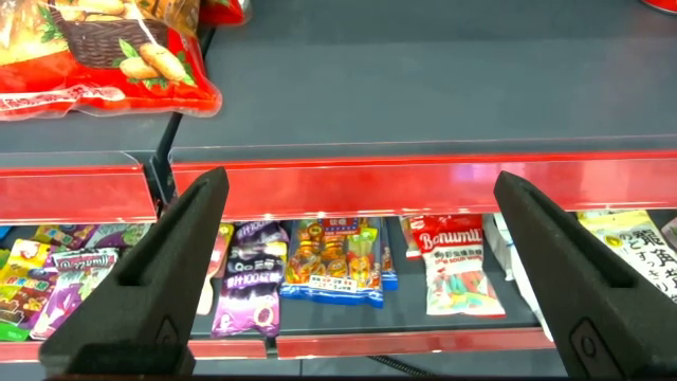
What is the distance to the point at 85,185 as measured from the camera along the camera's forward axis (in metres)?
0.212

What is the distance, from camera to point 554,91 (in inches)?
9.76

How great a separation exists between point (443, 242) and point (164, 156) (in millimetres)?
473

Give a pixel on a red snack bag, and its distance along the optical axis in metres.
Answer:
(95, 64), 0.222 metres

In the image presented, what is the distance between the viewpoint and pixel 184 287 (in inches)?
3.46

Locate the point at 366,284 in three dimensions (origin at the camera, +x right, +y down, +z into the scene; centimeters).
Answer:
(4.5, 13.9, 54.1)

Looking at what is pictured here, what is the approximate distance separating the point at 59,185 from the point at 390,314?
0.453 m

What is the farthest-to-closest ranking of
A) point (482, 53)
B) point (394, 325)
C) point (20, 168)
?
point (394, 325) → point (482, 53) → point (20, 168)

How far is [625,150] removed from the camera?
0.217 meters

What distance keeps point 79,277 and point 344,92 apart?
548mm

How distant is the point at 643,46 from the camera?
28.3cm

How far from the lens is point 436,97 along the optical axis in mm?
244

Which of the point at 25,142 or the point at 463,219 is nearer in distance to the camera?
the point at 25,142

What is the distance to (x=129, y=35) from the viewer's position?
0.215 meters

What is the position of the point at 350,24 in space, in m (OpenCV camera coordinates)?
(0.012, -0.153, 0.310)

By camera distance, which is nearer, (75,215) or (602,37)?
(75,215)

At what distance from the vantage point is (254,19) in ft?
1.052

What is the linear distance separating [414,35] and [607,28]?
0.562ft
